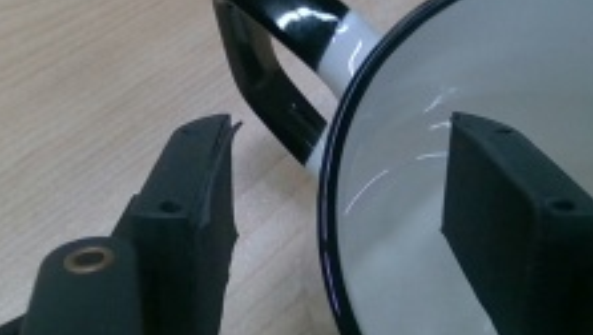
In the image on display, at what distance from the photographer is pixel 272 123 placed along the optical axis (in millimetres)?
158

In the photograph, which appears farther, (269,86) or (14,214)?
(14,214)

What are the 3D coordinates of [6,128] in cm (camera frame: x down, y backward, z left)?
(-1.2, -18.2, 9.4)

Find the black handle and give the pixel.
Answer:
(269,49)

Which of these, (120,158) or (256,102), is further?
(120,158)

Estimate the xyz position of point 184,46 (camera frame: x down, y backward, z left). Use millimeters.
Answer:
(-41, -193, 38)

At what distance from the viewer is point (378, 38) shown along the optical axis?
10.5 centimetres

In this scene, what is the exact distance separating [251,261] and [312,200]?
0.026 m

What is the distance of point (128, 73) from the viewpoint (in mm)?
189

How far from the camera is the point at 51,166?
180 millimetres

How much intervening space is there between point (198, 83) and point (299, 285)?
0.073m

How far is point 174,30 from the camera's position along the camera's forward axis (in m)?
0.194

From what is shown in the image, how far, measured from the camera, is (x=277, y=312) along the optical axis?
17.1 centimetres

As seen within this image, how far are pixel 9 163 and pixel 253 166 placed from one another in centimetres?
7.7

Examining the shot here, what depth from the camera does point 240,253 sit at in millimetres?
175

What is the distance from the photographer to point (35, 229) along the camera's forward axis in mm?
174

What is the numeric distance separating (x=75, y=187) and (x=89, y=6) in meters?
0.064

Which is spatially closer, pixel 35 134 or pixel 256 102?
pixel 256 102
